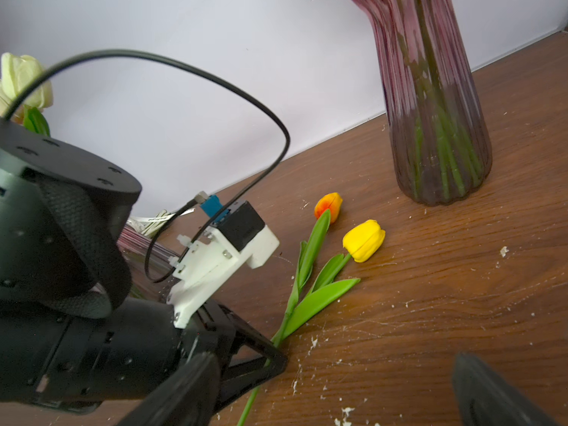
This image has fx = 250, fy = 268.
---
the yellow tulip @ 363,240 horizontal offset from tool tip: 41 millimeters right
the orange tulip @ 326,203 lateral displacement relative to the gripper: 4 millimeters right
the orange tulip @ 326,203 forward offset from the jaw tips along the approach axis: 270 millimeters
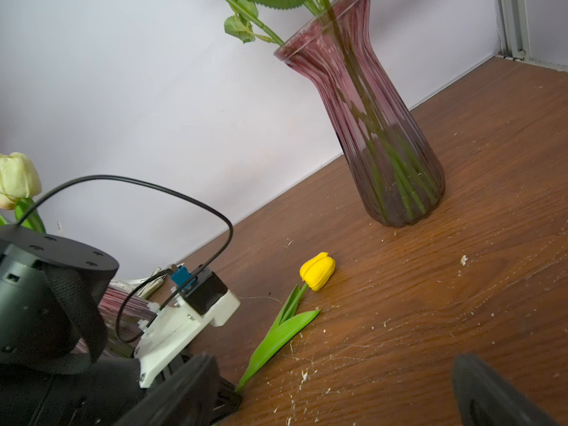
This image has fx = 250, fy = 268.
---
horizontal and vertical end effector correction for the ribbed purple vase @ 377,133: 52 millimeters right, 50 millimeters up
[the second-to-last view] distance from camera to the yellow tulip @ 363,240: 270 millimeters
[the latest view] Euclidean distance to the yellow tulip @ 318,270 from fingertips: 225 millimeters
